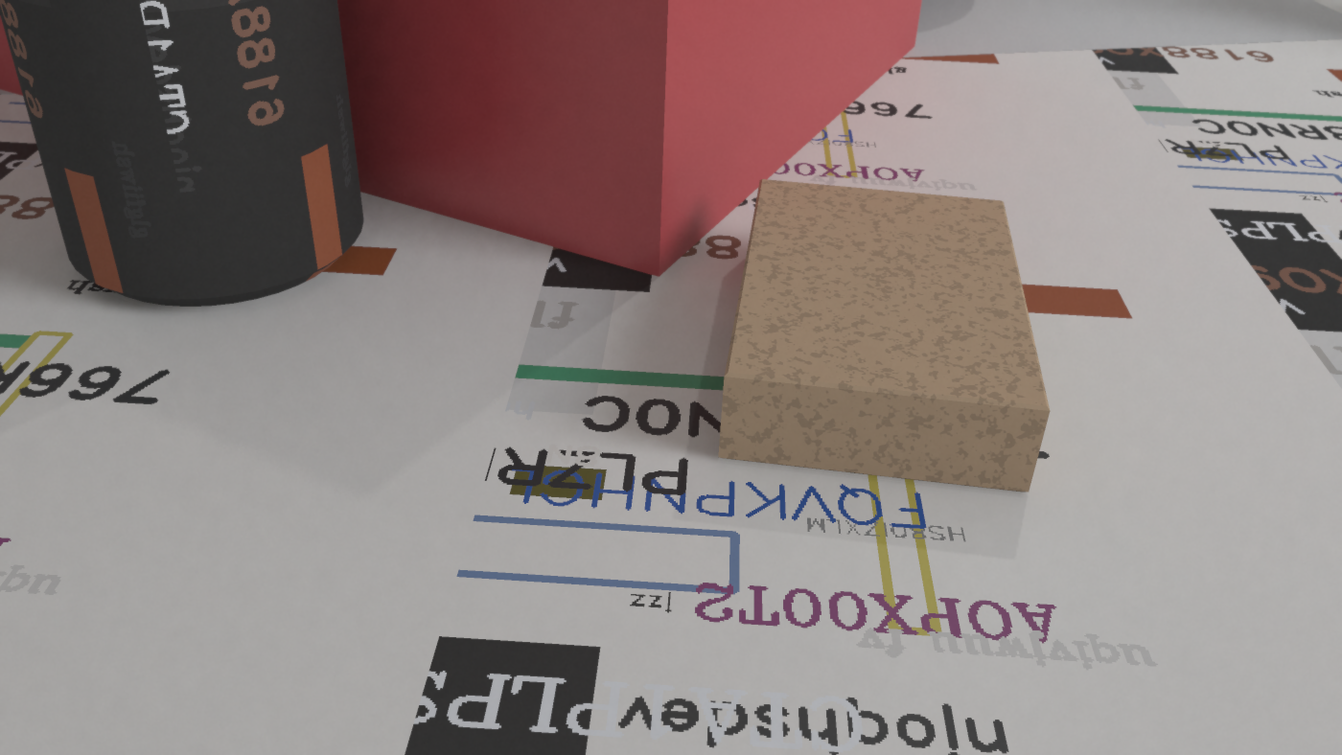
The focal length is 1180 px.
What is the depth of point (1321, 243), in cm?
40.3
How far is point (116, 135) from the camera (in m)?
0.307
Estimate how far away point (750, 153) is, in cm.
40.7
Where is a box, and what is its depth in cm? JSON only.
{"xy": [883, 339], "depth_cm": 29.3}
